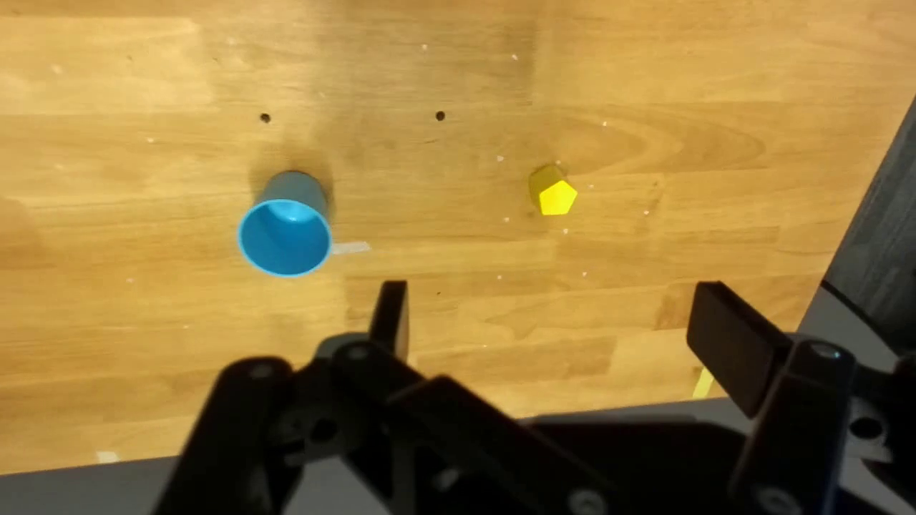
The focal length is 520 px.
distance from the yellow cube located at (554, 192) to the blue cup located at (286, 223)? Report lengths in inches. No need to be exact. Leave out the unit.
11
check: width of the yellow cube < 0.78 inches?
no
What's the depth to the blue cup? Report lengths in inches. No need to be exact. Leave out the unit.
21
